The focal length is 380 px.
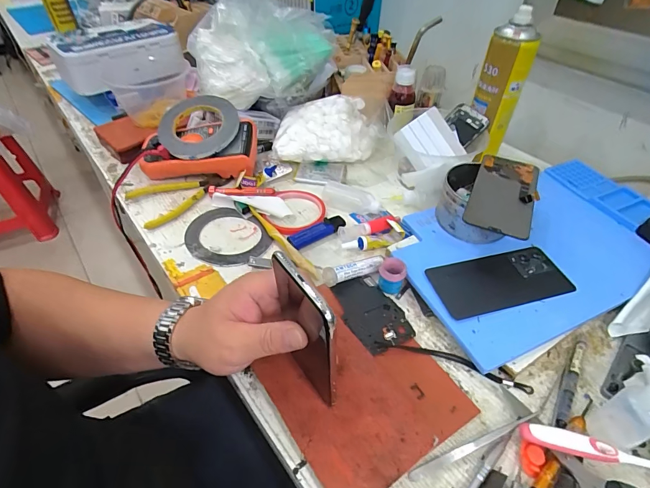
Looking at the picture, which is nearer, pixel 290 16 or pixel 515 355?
pixel 515 355

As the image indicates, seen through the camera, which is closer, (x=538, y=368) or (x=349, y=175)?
(x=538, y=368)

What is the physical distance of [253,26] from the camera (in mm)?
648

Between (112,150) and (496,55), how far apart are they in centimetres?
63.8

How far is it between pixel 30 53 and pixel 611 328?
1416 millimetres

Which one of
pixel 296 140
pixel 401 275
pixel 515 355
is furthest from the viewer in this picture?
pixel 296 140

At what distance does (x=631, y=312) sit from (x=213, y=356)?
44.3cm

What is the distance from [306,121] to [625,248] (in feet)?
1.59

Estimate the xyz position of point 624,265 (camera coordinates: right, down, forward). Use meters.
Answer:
(0.361, 0.026, 0.455)

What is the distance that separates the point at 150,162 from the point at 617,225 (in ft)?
2.24

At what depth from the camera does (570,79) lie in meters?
0.66

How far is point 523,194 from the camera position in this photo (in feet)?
1.46

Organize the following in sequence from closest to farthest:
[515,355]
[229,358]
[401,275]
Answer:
1. [229,358]
2. [515,355]
3. [401,275]

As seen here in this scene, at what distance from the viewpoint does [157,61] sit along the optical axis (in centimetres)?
74.0

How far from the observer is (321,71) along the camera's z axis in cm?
66.4

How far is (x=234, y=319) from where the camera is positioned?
0.30 m

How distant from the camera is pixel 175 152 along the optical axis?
575 mm

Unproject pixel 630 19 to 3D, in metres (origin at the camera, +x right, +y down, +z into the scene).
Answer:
(0.425, -0.312, 0.525)

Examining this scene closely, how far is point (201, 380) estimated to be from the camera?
1.849ft

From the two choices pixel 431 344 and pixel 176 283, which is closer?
pixel 431 344

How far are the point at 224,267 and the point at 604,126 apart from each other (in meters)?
0.69

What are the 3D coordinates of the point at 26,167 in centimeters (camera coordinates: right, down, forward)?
(-143.6, -36.7, 181.0)

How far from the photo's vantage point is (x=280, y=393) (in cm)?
33.4
